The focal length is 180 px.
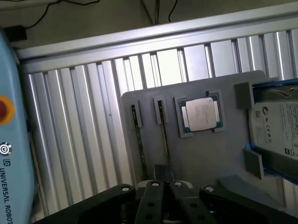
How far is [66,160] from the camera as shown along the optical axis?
10.91 inches

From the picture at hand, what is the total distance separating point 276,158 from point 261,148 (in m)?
0.027

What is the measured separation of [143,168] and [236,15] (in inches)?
10.12

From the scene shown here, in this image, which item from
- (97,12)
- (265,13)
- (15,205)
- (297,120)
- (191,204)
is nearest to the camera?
(191,204)

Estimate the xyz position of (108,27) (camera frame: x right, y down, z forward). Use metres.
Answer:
(-0.244, -0.530, 1.114)

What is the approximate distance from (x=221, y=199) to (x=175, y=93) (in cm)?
18.2

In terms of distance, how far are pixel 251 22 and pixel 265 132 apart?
6.41 inches

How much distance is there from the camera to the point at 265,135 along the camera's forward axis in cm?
22.2

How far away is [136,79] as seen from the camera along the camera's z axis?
27.0cm

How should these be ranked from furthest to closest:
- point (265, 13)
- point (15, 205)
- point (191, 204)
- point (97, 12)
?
point (97, 12)
point (265, 13)
point (15, 205)
point (191, 204)

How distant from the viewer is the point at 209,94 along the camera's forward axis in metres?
0.252

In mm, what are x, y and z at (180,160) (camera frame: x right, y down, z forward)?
(46, 67, 264)

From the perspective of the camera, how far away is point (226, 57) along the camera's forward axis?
26.6 centimetres

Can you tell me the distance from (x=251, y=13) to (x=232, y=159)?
21.2 centimetres

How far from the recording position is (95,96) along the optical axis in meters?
0.273

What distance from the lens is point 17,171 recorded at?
0.233 metres

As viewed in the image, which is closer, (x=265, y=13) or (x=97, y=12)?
(x=265, y=13)

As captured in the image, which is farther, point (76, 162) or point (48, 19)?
point (48, 19)

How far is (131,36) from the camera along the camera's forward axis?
26.5 cm

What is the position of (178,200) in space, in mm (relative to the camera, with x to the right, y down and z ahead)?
(15, 42, 89)

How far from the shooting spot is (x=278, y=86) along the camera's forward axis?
0.193 m

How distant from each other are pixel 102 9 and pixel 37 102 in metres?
1.055

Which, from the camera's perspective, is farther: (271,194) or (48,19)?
(48,19)
